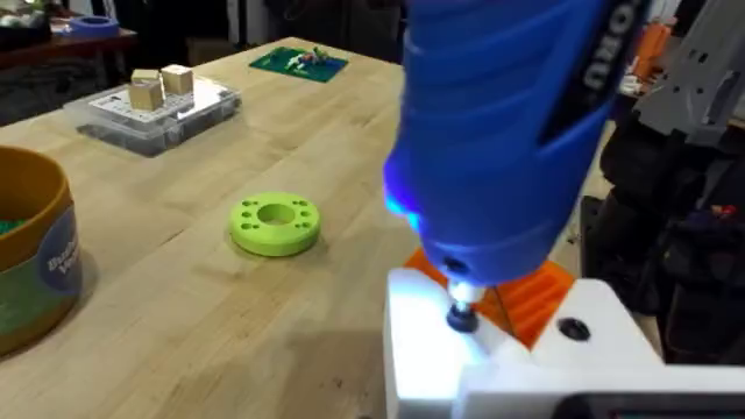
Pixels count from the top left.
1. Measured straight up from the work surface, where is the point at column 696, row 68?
8.2 inches
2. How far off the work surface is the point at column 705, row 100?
7.4 inches
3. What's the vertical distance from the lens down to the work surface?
10.8 inches
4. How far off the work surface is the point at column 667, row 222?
3.0 inches
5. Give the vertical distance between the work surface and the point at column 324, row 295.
0.0 inches
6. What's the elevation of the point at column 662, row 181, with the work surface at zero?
4.4 inches
